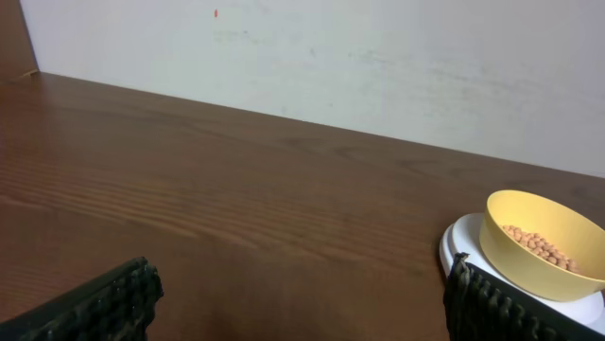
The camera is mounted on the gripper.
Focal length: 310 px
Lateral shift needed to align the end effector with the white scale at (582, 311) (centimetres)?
right by 25.1cm
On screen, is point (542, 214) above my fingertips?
yes
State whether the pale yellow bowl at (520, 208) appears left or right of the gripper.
right
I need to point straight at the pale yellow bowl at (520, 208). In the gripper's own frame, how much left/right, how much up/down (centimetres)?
right by 23.7cm, down by 11.2cm
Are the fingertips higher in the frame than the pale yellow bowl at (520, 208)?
no
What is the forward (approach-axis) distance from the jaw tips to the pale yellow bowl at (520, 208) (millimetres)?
212mm
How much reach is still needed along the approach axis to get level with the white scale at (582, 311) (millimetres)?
121mm
